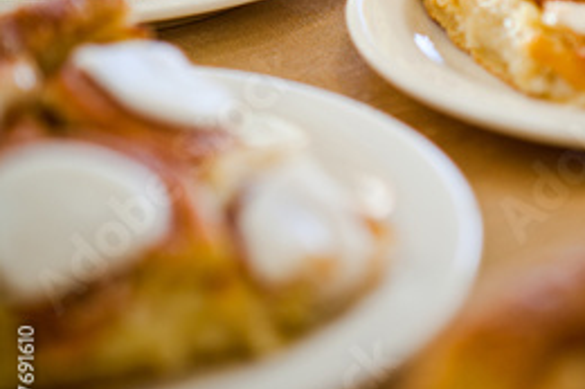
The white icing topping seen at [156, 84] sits 0.565 m from the camera.
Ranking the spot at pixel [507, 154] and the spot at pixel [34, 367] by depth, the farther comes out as the spot at pixel [507, 154].
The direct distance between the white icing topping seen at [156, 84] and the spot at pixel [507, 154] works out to 0.120 m.
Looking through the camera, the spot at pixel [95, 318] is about 0.527 m away.
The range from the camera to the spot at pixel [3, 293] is 0.531 m.
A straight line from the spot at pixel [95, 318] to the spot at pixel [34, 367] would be 0.020 m long.
